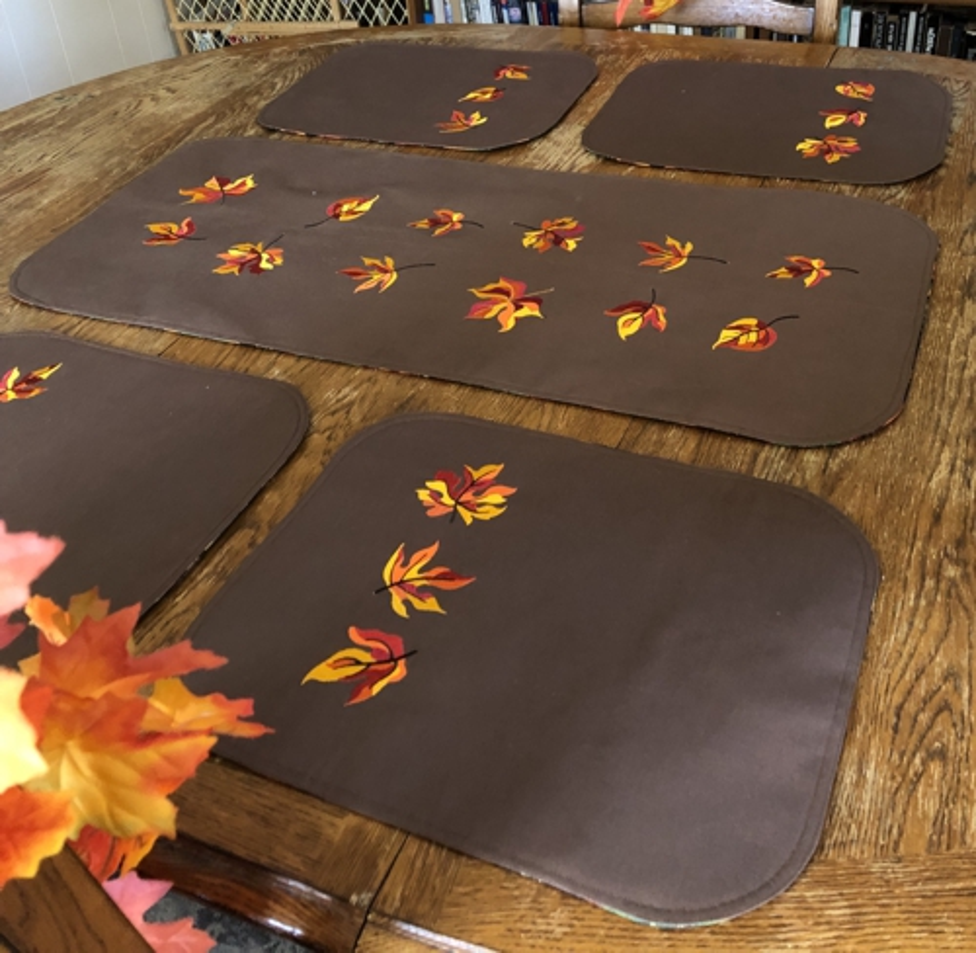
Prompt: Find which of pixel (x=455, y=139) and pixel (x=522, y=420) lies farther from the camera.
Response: pixel (x=455, y=139)

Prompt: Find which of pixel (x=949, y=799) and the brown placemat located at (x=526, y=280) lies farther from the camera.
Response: brown placemat located at (x=526, y=280)

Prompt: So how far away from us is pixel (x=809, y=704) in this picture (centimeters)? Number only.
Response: 110

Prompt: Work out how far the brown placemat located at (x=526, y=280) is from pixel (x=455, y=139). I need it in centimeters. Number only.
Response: 35

